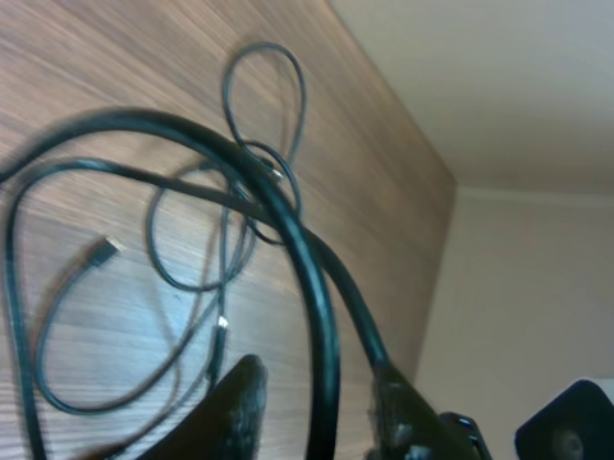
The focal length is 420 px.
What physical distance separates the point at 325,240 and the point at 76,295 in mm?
346

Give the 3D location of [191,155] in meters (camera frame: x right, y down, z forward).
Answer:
(-0.115, -0.075, 0.417)

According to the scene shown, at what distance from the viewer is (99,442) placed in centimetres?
37.5

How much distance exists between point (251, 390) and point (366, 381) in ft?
2.408

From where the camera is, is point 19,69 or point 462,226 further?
point 462,226

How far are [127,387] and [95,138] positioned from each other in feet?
0.747

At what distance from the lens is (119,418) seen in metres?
0.389

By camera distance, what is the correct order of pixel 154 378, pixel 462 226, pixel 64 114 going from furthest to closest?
pixel 462 226, pixel 154 378, pixel 64 114

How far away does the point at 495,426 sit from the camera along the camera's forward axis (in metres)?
0.837

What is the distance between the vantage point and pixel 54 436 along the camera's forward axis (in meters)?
0.346

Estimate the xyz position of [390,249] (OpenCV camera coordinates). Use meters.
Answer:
(0.159, 0.037, 0.778)

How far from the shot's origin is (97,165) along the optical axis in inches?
13.71

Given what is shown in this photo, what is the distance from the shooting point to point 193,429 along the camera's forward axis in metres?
0.061

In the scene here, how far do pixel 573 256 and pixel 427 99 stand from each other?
1.556ft

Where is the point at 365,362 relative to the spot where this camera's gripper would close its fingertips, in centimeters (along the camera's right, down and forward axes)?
(10.4, 20.6, 65.4)

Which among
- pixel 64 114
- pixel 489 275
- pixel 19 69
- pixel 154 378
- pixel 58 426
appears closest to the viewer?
pixel 19 69

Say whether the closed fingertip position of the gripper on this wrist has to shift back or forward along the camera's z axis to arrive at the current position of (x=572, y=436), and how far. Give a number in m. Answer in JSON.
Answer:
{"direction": "forward", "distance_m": 0.024}

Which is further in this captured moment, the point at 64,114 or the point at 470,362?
the point at 470,362

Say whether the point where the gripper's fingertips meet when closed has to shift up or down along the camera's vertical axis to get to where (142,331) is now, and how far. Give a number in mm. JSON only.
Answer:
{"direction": "down", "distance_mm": 62}

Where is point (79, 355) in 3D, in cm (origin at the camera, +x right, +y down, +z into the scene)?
(-19.1, 10.6, 35.5)

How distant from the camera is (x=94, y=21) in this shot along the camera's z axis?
333mm

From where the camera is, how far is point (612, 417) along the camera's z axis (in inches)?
4.25

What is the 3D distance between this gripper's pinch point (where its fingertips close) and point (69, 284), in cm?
31.4

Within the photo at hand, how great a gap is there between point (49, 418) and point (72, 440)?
0.032 metres

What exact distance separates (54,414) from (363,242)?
485 mm

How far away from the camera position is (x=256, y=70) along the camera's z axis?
47.1cm
